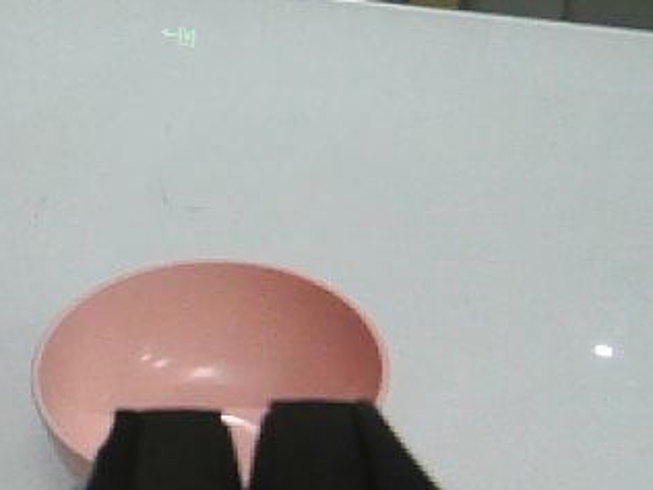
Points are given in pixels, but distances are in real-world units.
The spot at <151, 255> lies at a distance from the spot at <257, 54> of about 291 millimetres.
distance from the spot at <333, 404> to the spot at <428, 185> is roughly 523 millimetres
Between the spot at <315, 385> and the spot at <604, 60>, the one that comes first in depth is the spot at <315, 385>.
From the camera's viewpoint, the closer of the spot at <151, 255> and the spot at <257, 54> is the spot at <151, 255>.
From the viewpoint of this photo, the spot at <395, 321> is 506 millimetres away.
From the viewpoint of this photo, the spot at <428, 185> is 624 millimetres away.
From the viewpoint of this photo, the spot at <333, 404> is 108 millimetres away.
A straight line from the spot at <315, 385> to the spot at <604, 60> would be 468 millimetres long.
